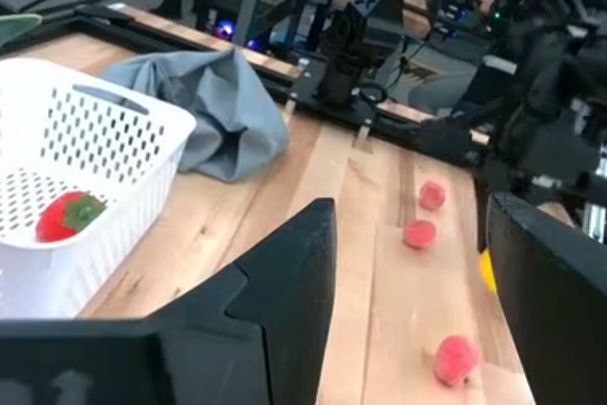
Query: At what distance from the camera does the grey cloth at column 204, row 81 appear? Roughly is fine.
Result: ~56 centimetres
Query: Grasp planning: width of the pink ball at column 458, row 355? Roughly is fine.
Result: ~3 centimetres
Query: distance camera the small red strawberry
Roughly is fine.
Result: ~34 centimetres
